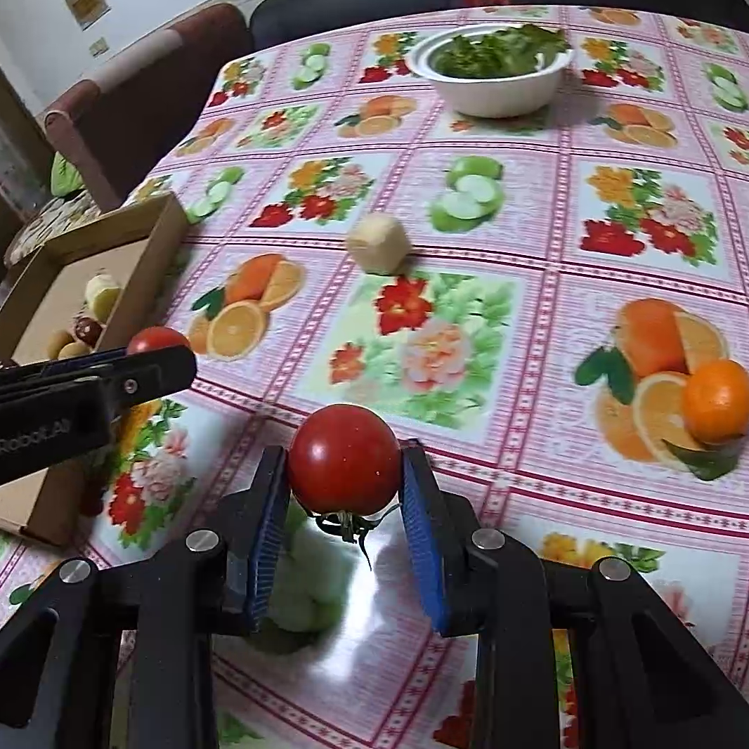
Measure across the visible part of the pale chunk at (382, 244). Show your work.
True size ≈ 3.5 cm
Edges: (359, 268), (402, 225)
Size in pixels = √((402 − 359)² + (268 − 225)²) = 61 px
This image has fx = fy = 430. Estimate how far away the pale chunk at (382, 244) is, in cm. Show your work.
Distance = focal length × true size ÷ size in pixels = 430 × 3.5 ÷ 61 = 24.7 cm
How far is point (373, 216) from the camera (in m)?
0.241
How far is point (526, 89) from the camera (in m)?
0.269
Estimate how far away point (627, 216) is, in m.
0.215
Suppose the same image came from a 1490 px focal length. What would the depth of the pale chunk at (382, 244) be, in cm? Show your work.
Distance = focal length × true size ÷ size in pixels = 1490 × 3.5 ÷ 61 = 85.5 cm
